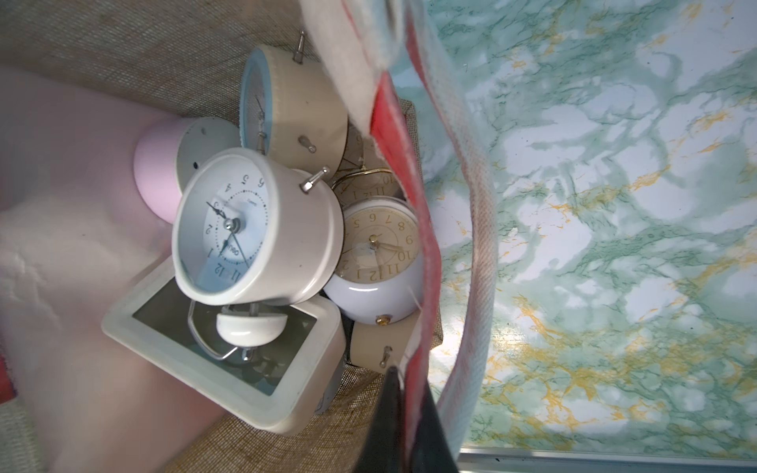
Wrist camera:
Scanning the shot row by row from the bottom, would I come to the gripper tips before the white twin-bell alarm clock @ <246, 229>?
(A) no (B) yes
(B) yes
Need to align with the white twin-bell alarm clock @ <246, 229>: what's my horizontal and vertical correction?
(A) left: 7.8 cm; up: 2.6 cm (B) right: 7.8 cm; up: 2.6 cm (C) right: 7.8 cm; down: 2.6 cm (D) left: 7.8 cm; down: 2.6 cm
(A) left: 7.8 cm; up: 2.6 cm
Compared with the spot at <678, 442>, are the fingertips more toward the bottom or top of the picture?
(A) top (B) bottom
(A) top
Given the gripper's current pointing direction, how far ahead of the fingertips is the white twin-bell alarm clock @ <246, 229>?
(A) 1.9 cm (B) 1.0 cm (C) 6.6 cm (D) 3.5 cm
(C) 6.6 cm
